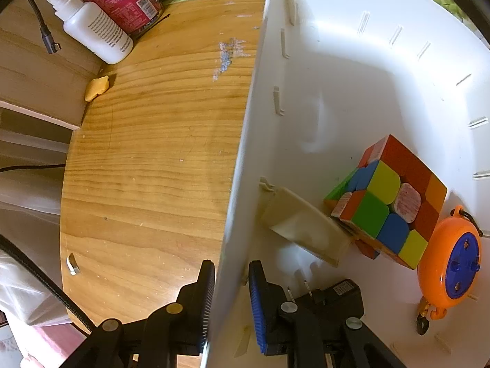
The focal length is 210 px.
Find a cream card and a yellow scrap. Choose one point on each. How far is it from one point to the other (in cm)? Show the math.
Cream card: at (302, 220), depth ≈ 13.0 cm
Yellow scrap: at (96, 87), depth ≈ 20.2 cm
Gap in the image plane ≈ 28.3 cm
Depth gap = 20.2 - 13.0 = 7.2 cm
Total distance = √(gap in the image plane² + depth gap²) = √(28.3² + 7.2²) = 29.2 cm
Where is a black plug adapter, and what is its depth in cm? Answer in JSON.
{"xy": [337, 293], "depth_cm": 14.3}
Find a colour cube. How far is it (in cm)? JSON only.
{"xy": [388, 199], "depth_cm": 9.8}
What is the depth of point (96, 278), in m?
0.221
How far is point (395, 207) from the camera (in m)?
0.097
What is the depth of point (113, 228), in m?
0.213
